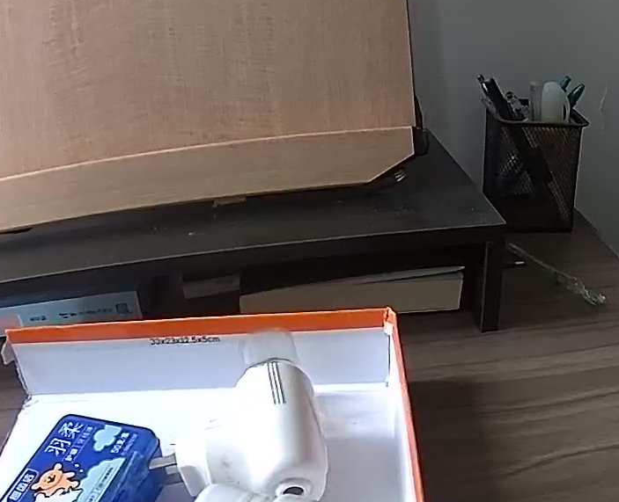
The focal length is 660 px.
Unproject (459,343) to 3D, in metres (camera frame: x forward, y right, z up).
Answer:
(0.404, 0.095, -0.057)

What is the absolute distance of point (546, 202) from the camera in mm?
529

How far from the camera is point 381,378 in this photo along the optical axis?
0.366m

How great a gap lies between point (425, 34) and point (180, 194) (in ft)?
0.886

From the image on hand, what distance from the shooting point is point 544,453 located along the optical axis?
0.315 metres

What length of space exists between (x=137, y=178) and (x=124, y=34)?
0.097 m

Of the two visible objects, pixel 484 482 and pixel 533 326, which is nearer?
pixel 484 482

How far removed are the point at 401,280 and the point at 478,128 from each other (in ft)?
0.765

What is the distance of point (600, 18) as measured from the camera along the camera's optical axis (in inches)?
21.47

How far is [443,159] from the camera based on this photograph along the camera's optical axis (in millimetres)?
473

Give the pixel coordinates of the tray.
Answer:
(414, 445)

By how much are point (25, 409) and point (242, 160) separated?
207 millimetres

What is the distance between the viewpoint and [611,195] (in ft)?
2.051

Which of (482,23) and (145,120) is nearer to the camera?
(145,120)

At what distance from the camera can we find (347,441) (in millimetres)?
328

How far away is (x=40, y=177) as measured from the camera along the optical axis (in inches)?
15.93

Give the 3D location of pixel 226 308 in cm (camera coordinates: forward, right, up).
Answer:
(45.2, -5.7, -3.9)
